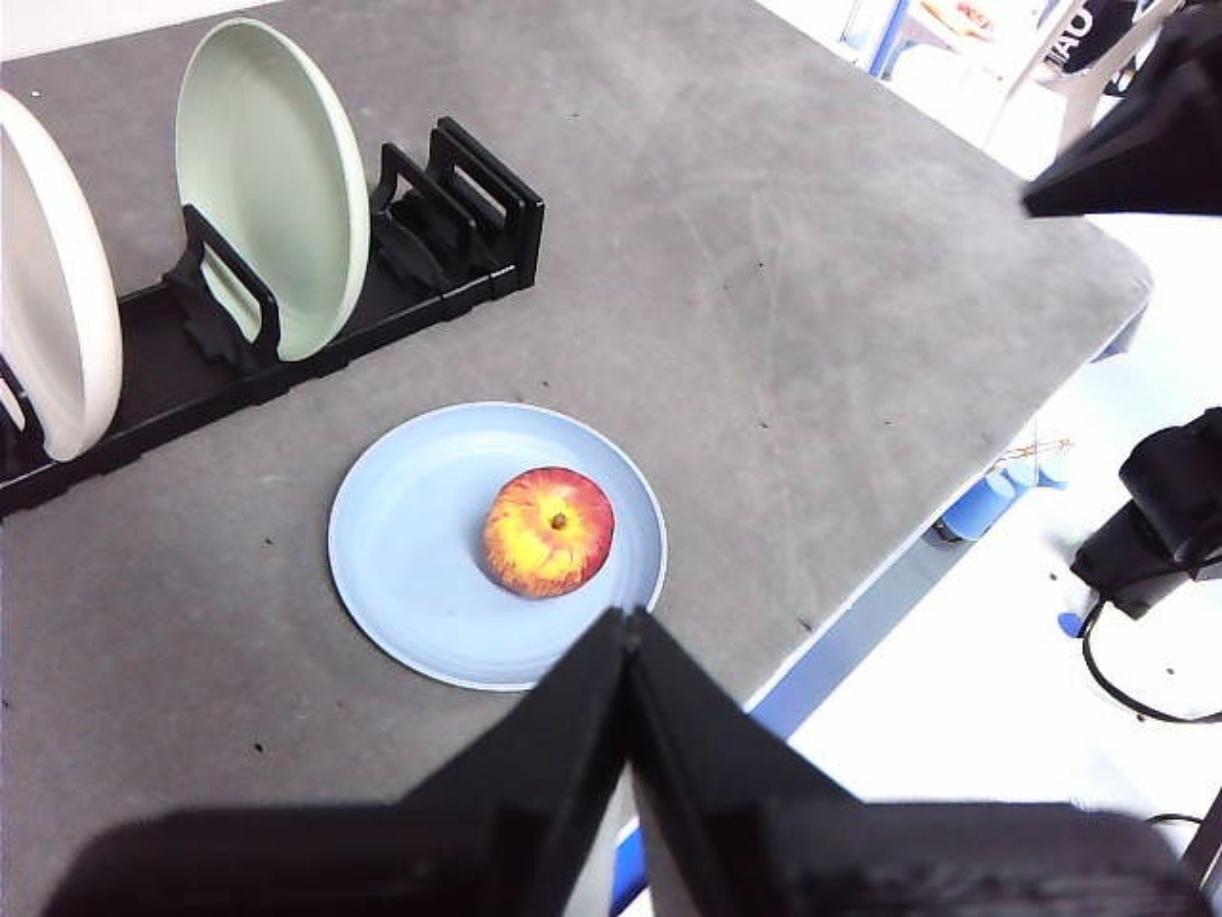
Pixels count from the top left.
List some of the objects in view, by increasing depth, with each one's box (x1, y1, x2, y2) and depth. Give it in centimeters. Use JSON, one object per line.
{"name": "white plate", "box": [0, 90, 122, 460], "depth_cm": 48.6}
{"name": "red apple", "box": [483, 468, 615, 598], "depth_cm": 49.7}
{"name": "light blue plate", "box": [328, 403, 666, 692], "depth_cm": 51.9}
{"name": "white plate", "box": [176, 19, 370, 361], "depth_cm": 54.8}
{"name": "black dish rack", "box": [0, 117, 544, 516], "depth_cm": 65.8}

